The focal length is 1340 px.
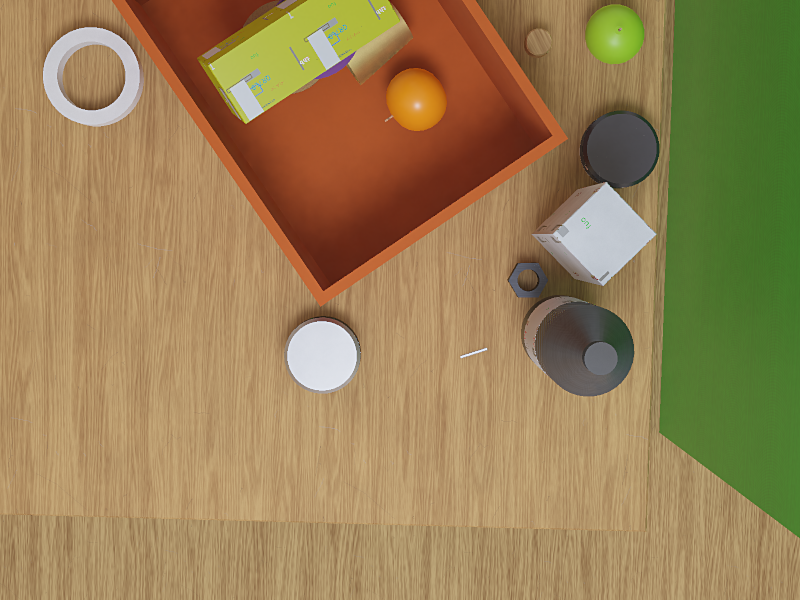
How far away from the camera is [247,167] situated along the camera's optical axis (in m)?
1.456

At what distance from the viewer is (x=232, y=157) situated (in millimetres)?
1350

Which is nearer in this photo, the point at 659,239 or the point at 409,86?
the point at 409,86

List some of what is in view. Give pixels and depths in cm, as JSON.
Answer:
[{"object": "nut", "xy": [538, 286], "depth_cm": 150.2}, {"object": "cylinder", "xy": [538, 43], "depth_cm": 148.6}]

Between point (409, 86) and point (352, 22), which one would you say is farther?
point (409, 86)

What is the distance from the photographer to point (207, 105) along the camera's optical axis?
4.871ft

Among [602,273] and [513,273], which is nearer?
[602,273]

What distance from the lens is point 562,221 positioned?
52.58 inches

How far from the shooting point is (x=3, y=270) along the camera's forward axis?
1520 millimetres

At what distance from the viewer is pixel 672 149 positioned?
2.368m

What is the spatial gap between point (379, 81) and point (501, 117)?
143 mm

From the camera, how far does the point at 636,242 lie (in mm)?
1309

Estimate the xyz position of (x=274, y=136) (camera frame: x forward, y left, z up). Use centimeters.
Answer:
(151.1, 14.1, 18.4)

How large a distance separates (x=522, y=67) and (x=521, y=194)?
14.2 centimetres

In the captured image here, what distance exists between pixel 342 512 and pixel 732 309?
0.699 meters

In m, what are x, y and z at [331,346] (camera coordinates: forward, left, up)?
(1.490, 0.076, -0.052)

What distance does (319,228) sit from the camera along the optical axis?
151.6 centimetres

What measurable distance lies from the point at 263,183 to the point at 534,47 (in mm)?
338
